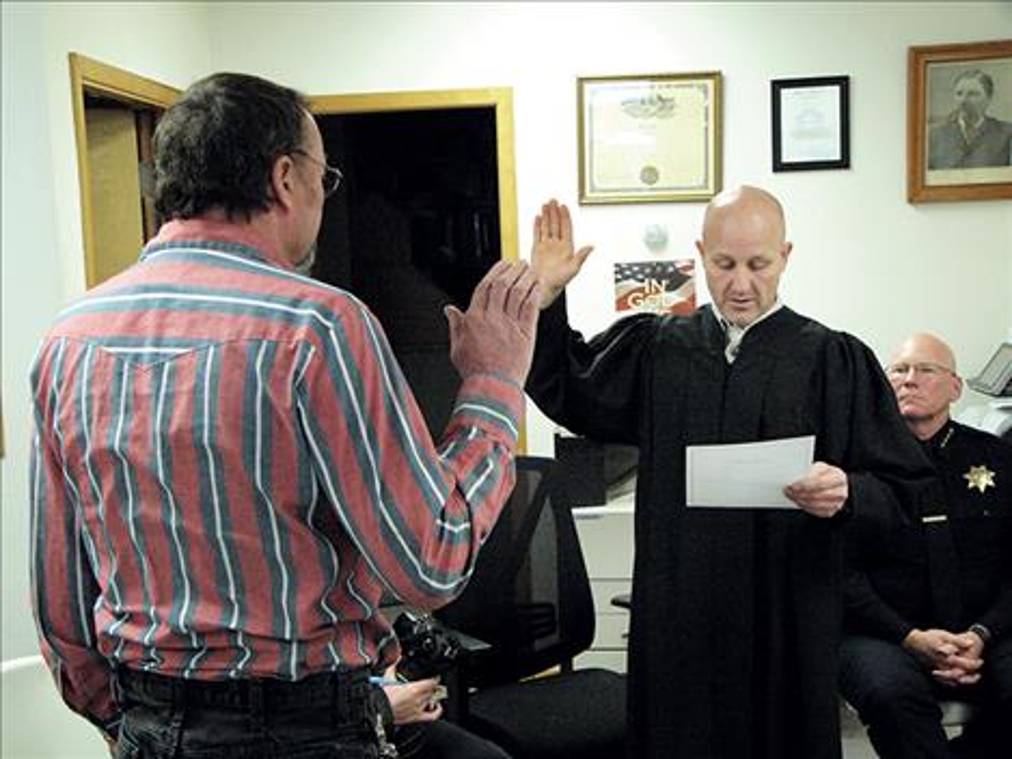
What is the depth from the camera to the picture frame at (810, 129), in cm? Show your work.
Edge pixels: (811, 77), (811, 170)
Physical size parallel to the image plane ~ 32.6 cm
Size in pixels = 170 - 77 = 93 px
Focal length ~ 1080 px
Depth = focal length * physical size / size in pixels = 1080 * 32.6 / 93 = 378.6 cm
